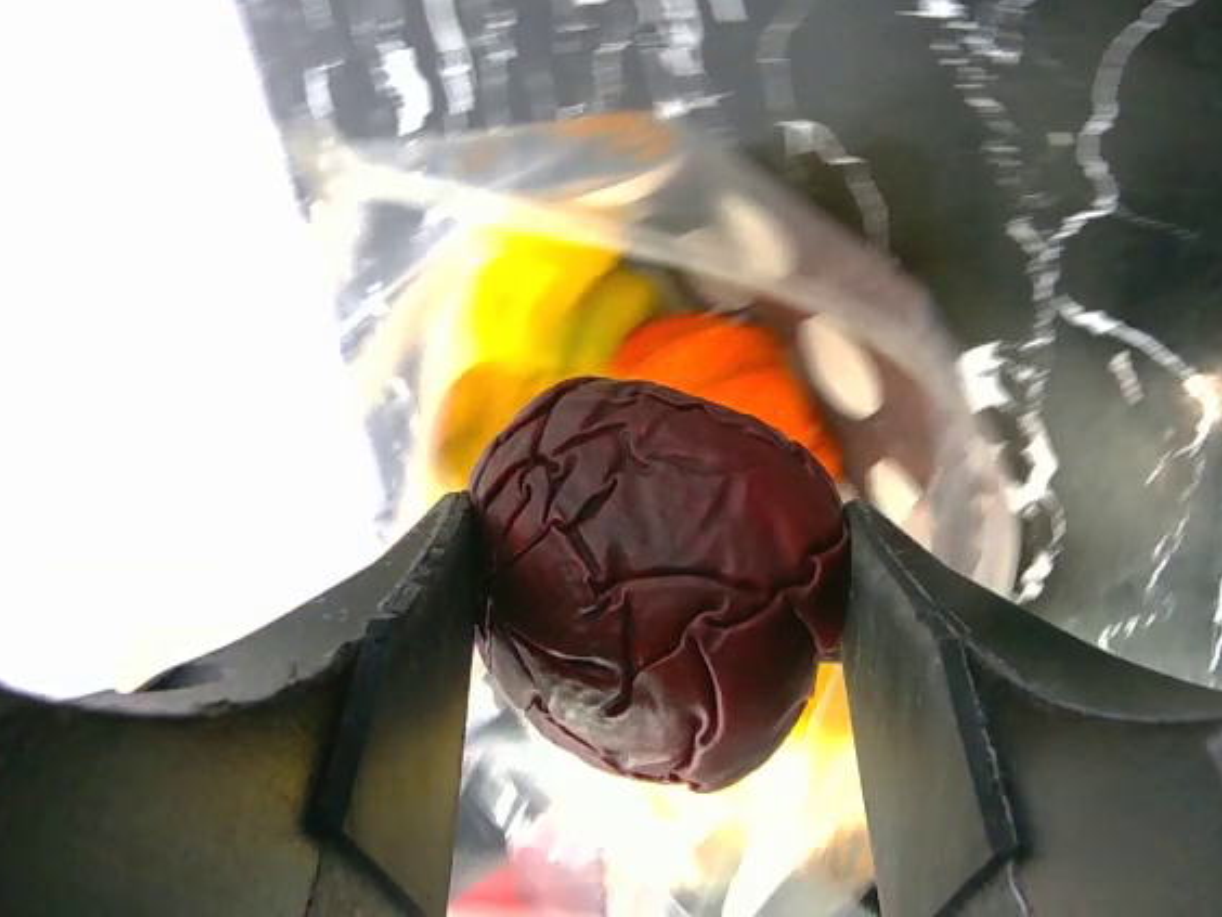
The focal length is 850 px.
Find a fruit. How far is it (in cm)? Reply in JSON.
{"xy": [659, 575], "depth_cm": 12.2}
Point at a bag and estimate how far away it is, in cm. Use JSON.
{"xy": [627, 321], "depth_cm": 24.7}
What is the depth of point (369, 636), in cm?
8.7
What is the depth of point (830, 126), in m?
0.218
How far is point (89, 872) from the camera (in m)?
0.047
